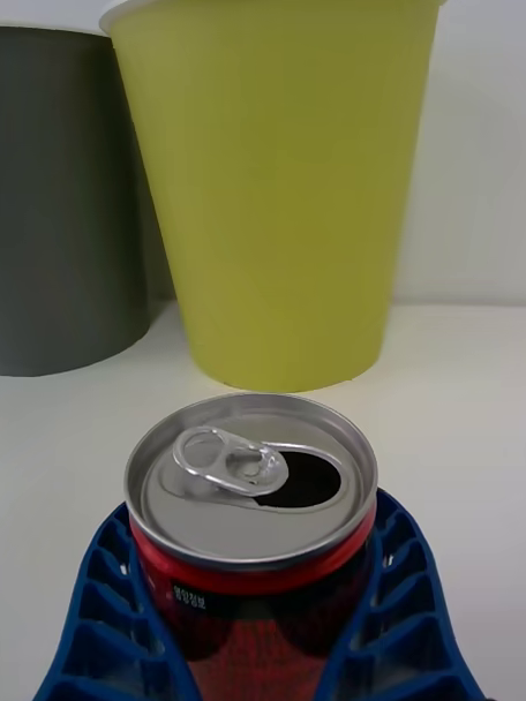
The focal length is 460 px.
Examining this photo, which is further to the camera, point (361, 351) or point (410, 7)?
point (361, 351)

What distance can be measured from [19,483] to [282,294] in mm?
183

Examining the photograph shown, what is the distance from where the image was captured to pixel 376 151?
24.8cm

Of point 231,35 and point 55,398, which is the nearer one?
point 231,35

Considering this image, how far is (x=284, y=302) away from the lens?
279mm

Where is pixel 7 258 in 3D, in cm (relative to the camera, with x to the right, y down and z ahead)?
(-17.5, -6.3, 30.5)

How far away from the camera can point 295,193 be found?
24.5 centimetres

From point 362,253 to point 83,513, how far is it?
21.2 centimetres

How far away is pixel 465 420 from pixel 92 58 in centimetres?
32.4

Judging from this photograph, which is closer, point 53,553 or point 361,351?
point 53,553

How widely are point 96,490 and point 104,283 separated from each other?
17.4 centimetres

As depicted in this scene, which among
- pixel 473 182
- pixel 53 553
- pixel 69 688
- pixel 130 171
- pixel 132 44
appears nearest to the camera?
pixel 69 688

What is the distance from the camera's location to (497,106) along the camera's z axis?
35.8 cm

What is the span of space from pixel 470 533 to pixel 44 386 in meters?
0.30

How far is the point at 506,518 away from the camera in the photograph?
20.7 centimetres

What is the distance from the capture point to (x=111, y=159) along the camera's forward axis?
1.053 feet

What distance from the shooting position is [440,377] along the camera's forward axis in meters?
0.32

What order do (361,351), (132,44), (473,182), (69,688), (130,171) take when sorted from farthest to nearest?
(473,182) → (130,171) → (361,351) → (132,44) → (69,688)

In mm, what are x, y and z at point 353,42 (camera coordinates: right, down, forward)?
(43, -145, 211)

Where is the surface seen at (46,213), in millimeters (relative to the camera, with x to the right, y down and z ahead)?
(-146, -93, 301)

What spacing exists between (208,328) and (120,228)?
11.5 cm

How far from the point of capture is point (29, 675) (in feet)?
0.51

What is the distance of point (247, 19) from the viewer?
200 millimetres
